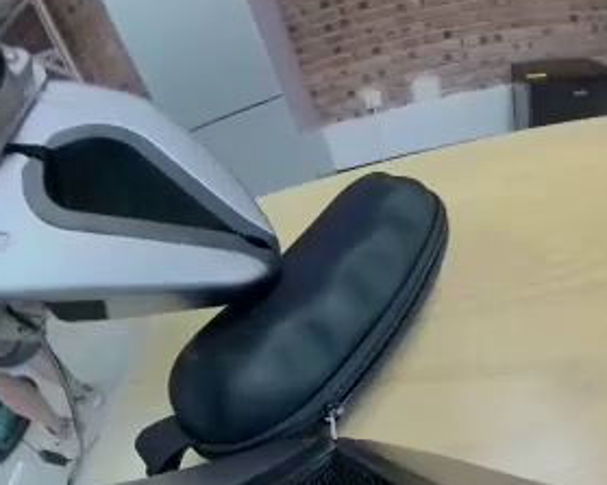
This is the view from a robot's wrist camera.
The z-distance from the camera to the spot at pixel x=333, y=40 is 1.498 m.
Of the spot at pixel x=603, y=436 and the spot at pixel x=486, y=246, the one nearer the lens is the spot at pixel x=603, y=436.
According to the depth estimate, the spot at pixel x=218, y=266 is 0.102 m from the camera.
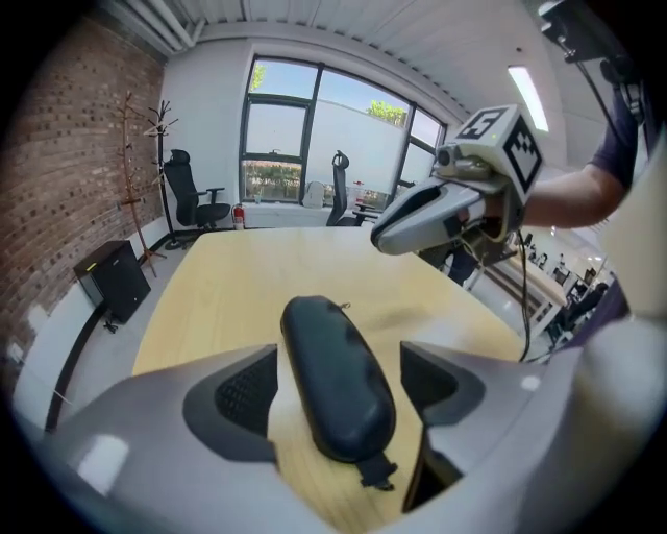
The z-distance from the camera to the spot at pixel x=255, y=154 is 1.739 m.
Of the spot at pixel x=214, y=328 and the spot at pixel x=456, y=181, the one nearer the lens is the spot at pixel x=456, y=181.
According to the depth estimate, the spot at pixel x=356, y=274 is 0.312 m from the camera.
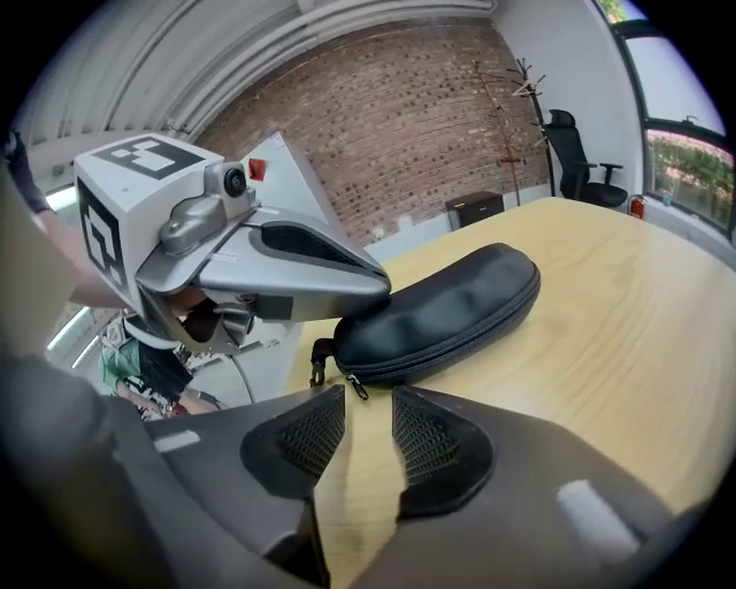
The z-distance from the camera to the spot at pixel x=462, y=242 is 0.258 m.
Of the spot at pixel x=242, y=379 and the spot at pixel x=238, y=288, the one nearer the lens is the spot at pixel x=238, y=288.
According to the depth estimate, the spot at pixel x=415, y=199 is 1.537 m from the camera.
